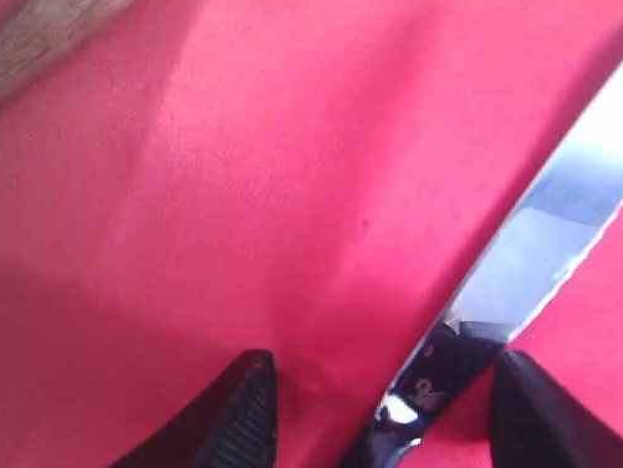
> Find the gripper-frame vertical offset from the pointing axis to the knife @ (571, 188). (in cm)
Looking through the wrist camera, the vertical separation between the gripper's forward line and the knife @ (571, 188) is 3.8 cm up.
> is the knife @ (571, 188) more right than the gripper fingers
yes
> Report the distance the knife @ (571, 188) lies ahead of the fingertips along the gripper's heading. (in cm)
Along where the gripper points, the separation between its tips and the knife @ (571, 188) is 1.4 cm.
